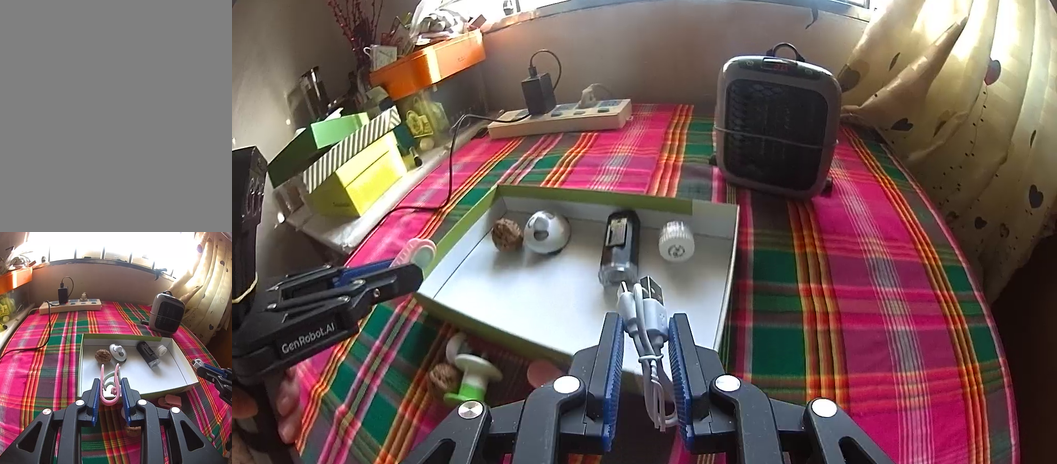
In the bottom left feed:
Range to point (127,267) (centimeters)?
approx. 45.2 cm
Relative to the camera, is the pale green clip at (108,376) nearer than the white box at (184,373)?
yes
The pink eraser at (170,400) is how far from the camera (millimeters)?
approx. 158 mm
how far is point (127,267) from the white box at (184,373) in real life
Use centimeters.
approx. 53.6 cm
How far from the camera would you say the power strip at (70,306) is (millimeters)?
approx. 372 mm
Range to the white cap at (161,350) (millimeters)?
approx. 256 mm
